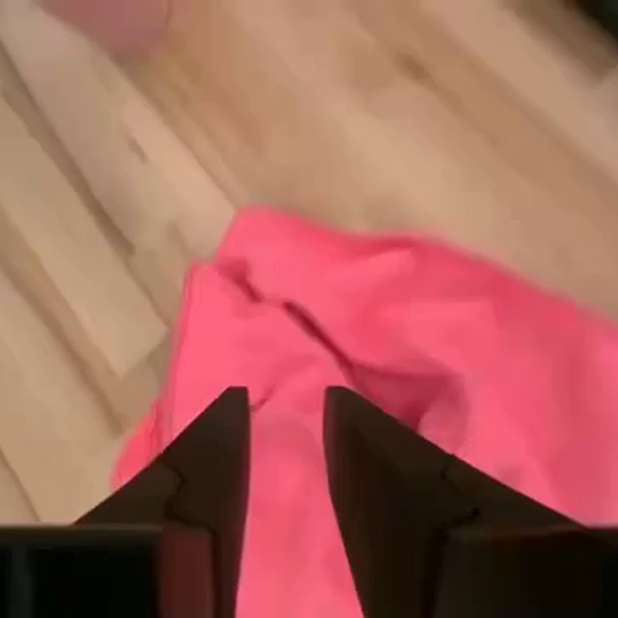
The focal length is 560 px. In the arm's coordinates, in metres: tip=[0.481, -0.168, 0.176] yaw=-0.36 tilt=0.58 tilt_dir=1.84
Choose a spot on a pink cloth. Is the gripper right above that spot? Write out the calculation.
Pink cloth: pixel (435, 359)
Going straight down, the gripper lands at: (388, 386)
Gap right in the image ≈ 0.021 m
Gap up in the image ≈ 0.012 m
Image right, in the arm's axes = (cos(yaw), sin(yaw)) = (cos(-0.36), sin(-0.36)) = (0.936, -0.352)
Image up, in the arm's axes = (-sin(yaw), cos(yaw)) = (0.352, 0.936)
Move = gap right · image right + gap up · image up = 0.021 · (0.936, -0.352) + 0.012 · (0.352, 0.936) = (0.024, 0.004) m
Target = tip + move = (0.481, -0.168) + (0.024, 0.004) = (0.505, -0.164) m
Length of the move = √(0.024² + 0.004²) = 0.024 m
Lined up (within 0.02 m)? 0.024 ≥ 0.02, so no
